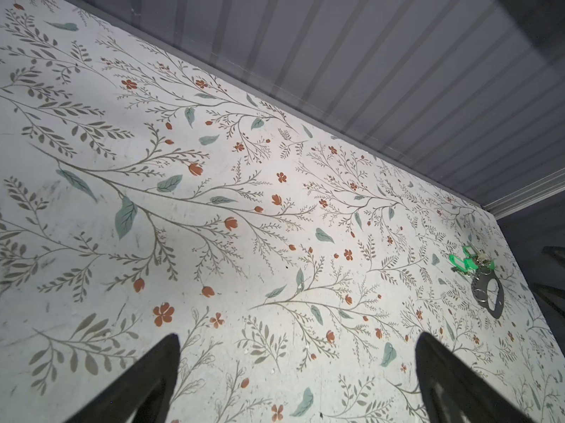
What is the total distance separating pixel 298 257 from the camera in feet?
0.97

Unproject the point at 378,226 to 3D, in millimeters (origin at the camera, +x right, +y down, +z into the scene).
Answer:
(166, 25, 399)

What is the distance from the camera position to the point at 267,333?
0.784 ft

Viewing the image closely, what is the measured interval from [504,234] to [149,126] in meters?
0.94

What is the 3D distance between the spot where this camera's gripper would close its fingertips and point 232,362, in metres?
0.15

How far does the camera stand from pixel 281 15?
0.35 meters

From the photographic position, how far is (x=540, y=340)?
480mm

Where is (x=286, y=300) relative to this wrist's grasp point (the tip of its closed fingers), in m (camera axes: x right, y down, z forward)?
(0.001, 0.041, 0.170)

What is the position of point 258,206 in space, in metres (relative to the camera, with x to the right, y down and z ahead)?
(-0.030, -0.006, 0.304)

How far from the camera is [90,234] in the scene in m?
0.21

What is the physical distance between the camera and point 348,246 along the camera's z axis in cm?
34.6

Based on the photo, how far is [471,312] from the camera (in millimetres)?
411

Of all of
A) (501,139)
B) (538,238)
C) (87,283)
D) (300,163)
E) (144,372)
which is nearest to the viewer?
(144,372)

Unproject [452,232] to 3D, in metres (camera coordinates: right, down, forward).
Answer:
(0.381, 0.044, 0.511)

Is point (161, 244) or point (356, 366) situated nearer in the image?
point (161, 244)

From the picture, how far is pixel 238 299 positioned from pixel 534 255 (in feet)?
2.73

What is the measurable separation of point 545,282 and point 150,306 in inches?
35.13

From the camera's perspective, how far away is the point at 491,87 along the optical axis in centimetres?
42.1

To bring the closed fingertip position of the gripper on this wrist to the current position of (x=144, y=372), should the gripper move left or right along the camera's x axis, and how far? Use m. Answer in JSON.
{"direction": "left", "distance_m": 0.047}

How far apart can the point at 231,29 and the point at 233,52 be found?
0.105 feet

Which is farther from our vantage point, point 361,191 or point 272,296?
point 361,191

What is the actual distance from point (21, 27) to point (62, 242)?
239 mm

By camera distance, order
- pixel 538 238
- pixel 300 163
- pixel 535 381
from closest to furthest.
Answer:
pixel 300 163 < pixel 535 381 < pixel 538 238

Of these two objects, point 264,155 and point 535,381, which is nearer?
point 264,155

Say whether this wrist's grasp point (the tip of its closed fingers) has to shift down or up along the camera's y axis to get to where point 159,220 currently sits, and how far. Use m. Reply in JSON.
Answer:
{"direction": "up", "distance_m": 0.042}

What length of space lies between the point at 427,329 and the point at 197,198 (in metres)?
0.36

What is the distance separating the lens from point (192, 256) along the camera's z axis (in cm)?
24.1
